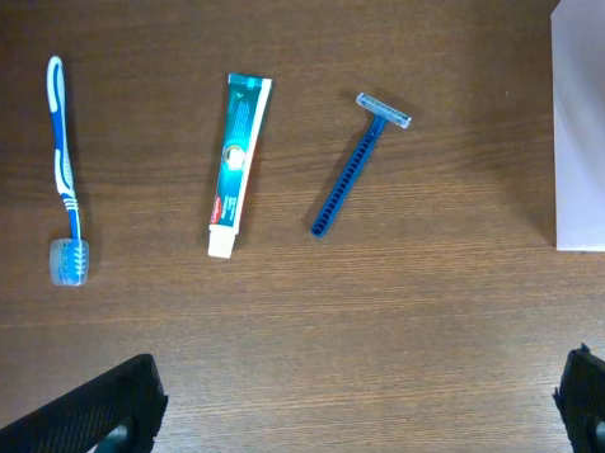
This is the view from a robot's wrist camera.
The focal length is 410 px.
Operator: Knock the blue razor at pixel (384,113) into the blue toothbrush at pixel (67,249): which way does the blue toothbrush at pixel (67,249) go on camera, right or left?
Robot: Left.
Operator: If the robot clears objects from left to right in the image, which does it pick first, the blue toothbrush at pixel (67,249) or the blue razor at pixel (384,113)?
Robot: The blue toothbrush.
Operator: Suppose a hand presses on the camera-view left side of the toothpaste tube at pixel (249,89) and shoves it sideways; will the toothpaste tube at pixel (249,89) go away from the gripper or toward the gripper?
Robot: Toward the gripper.
